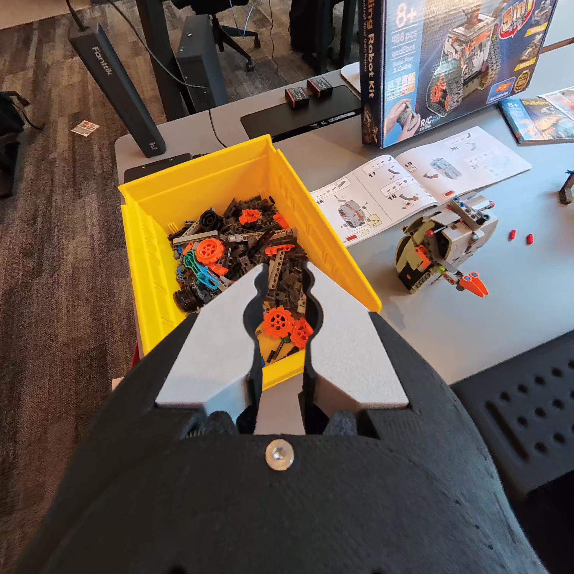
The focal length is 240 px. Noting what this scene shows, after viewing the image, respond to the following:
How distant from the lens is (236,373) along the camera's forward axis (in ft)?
0.234

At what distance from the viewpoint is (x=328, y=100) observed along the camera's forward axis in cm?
52.9

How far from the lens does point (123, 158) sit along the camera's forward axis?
49.5cm

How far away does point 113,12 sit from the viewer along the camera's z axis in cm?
271.2

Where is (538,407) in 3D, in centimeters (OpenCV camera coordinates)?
(25.6, 12.2, 24.5)

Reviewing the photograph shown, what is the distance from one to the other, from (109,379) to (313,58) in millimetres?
2580

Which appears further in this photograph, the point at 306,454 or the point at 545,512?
the point at 545,512

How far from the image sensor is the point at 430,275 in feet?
0.923

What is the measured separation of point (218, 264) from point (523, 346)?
40.2cm

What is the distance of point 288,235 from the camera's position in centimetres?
34.8

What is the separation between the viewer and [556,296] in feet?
1.023

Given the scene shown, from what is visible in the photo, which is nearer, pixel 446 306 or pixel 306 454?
pixel 306 454

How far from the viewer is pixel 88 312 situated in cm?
115.3

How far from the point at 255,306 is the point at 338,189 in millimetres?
369

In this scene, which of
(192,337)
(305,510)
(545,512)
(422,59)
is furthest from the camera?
(422,59)

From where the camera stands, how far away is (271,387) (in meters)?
0.292

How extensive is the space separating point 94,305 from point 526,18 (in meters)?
1.605

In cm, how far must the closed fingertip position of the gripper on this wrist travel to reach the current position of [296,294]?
15.7

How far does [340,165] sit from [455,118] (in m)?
0.222

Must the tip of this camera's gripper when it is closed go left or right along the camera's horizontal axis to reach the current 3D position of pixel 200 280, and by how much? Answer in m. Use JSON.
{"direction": "left", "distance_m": 0.114}

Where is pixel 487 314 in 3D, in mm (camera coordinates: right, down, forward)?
(258, 35, 310)

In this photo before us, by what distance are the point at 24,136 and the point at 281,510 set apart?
9.527 ft

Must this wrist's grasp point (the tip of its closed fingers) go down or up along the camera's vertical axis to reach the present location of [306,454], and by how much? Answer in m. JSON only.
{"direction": "down", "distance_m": 0.049}

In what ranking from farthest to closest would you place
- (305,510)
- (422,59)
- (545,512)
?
(422,59) > (545,512) > (305,510)

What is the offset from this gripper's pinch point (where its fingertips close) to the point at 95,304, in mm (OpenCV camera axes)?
(-931, 98, 1017)

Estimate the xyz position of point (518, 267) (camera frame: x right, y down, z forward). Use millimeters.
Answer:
(320, -27, 332)

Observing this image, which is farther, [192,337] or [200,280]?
[200,280]
